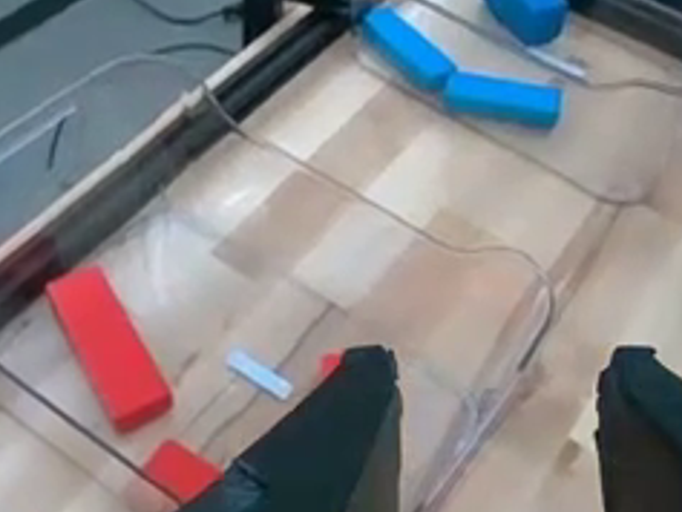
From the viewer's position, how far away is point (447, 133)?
60.1 cm

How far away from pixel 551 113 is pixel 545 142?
0.76 inches

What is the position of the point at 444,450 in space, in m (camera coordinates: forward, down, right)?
(0.462, 0.096, 0.052)

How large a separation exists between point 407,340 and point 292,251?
0.09 meters

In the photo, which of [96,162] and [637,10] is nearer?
[96,162]

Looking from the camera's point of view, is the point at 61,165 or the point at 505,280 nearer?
the point at 61,165

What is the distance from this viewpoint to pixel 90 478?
44.8cm

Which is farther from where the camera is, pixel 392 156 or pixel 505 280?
pixel 392 156

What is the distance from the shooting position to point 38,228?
510 mm

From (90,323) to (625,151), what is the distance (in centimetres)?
34.8

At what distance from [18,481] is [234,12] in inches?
66.65

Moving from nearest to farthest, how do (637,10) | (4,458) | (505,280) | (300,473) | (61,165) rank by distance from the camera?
(300,473) → (4,458) → (61,165) → (505,280) → (637,10)

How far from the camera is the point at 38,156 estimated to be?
1.512ft

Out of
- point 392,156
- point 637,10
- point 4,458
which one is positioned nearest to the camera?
point 4,458

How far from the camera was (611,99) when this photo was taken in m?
0.63

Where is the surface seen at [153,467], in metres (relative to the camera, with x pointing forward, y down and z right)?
(0.432, 0.095, -0.083)

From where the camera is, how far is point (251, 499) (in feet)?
0.23

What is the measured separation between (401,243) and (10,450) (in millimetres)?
232

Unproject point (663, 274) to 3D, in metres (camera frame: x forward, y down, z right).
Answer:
(0.536, 0.011, 0.190)

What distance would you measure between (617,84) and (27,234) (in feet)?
1.30

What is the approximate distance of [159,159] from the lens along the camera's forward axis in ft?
1.84

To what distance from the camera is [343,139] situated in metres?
0.59

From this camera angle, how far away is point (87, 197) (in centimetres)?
52.7
